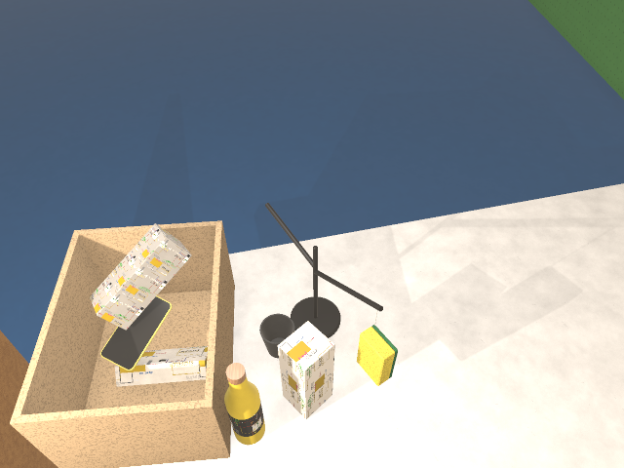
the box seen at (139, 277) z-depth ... 92.3 cm
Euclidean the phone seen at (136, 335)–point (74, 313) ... 12.6 cm
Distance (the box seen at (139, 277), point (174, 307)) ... 23.7 cm
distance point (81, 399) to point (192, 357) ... 22.9 cm
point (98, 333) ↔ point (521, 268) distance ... 99.5 cm
